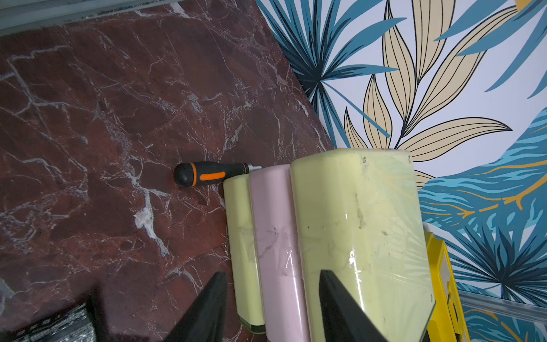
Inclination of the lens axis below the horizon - 48 degrees
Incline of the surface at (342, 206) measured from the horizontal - 57 degrees
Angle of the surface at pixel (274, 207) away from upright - 12 degrees
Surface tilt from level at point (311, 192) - 89 degrees
